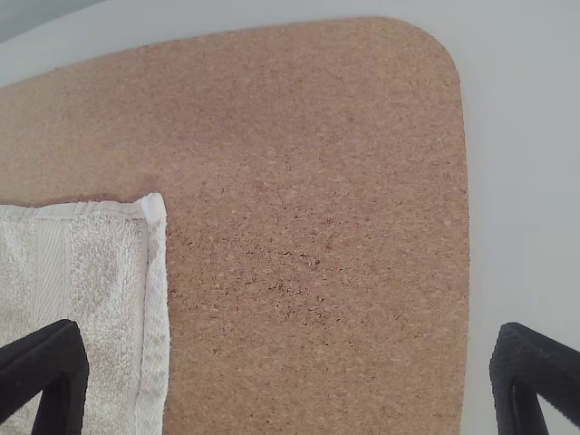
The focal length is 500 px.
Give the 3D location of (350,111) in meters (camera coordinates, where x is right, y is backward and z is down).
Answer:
(0.024, -0.220, -0.053)

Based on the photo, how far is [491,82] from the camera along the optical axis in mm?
220

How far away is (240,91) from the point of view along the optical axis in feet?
0.765

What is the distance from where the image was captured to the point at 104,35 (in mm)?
304

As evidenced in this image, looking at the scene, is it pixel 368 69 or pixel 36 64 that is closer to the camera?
pixel 368 69

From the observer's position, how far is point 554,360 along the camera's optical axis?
0.072 metres

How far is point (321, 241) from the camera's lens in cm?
20.7

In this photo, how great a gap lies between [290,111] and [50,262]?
0.151 metres

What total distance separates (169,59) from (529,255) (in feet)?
0.681

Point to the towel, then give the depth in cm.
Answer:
[104, 272], 23.0 cm

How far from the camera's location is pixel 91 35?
310mm

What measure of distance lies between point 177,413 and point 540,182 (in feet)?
0.637

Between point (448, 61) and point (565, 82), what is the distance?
0.213 feet

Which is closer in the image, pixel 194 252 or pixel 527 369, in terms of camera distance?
pixel 527 369

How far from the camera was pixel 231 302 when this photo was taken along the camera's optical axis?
211mm

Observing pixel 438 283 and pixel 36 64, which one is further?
pixel 36 64

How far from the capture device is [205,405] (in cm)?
20.3

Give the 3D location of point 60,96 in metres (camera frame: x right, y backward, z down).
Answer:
(-0.148, -0.269, -0.083)
